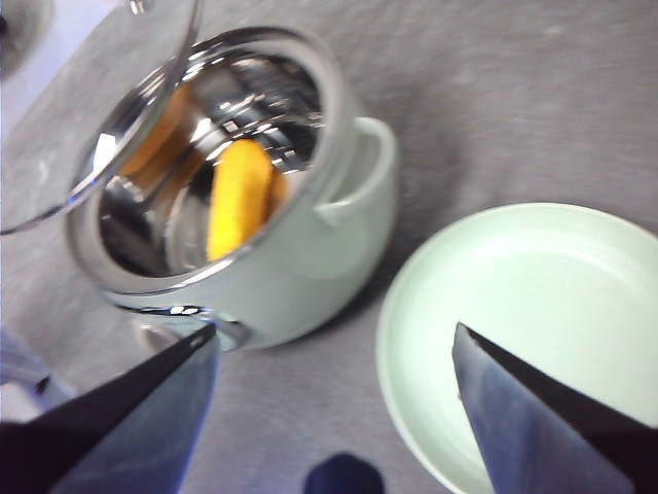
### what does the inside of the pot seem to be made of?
it seems to be made of shiny metal.

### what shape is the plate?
the plate is round.

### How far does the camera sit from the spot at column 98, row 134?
40.4 cm

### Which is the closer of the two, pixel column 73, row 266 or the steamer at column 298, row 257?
The steamer at column 298, row 257

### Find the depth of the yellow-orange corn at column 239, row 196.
37.0 cm

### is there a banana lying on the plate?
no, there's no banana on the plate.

